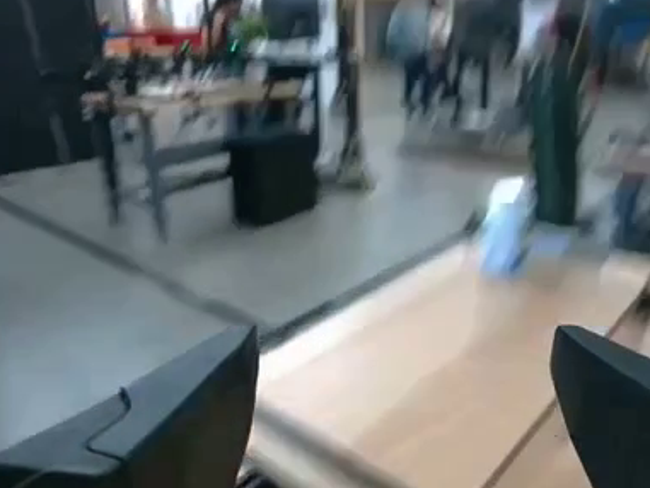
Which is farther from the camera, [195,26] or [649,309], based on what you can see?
[195,26]

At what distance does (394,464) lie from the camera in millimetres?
310

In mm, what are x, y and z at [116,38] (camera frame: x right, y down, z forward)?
(-1403, -1394, 3877)

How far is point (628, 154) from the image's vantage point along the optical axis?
5.677ft

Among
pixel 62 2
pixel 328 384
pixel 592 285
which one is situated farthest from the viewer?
pixel 62 2

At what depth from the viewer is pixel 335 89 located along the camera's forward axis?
4714 mm

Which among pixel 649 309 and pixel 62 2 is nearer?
pixel 649 309

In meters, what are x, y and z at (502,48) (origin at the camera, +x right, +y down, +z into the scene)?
(1.686, -1.854, 5.153)

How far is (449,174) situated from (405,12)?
1657mm

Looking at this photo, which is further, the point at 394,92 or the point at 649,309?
the point at 394,92

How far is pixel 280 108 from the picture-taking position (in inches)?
163.91

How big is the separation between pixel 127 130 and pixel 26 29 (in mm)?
1280

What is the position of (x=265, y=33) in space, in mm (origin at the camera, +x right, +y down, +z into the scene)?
(-421, -1513, 4039)

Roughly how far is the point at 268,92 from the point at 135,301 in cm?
178.6

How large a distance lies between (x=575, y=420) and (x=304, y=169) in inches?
146.91

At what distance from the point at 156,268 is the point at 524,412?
2.913 m

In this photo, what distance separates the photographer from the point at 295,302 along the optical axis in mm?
2632

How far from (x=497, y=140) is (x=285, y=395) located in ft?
17.780

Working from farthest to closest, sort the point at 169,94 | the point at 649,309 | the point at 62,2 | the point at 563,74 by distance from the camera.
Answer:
the point at 62,2
the point at 169,94
the point at 649,309
the point at 563,74

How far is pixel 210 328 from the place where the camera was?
95.99 inches

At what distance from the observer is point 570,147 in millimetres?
677

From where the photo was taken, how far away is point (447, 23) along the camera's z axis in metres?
5.105

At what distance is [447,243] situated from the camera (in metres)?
3.241
